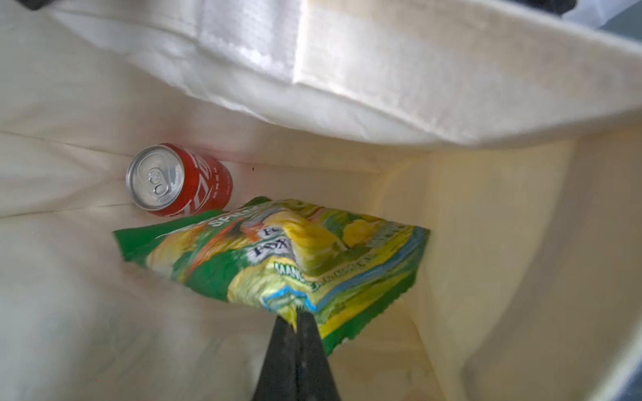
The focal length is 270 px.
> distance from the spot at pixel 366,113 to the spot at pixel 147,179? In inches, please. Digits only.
8.9
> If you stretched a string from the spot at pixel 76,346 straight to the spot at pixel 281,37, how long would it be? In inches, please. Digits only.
8.0
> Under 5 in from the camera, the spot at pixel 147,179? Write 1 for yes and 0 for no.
0
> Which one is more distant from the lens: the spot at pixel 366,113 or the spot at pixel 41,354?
spot at pixel 41,354
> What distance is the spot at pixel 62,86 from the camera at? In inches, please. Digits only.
6.4
